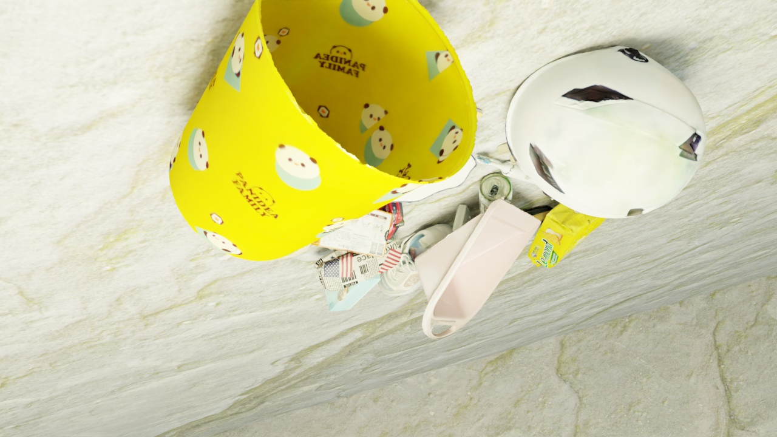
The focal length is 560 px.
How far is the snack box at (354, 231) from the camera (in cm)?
86.3
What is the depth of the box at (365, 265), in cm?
105.1
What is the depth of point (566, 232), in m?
1.113
